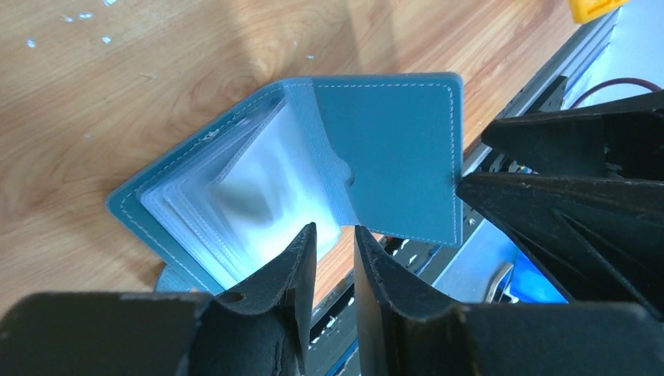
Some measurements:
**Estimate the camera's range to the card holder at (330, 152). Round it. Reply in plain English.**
Roughly 0.17 m from the viewpoint.

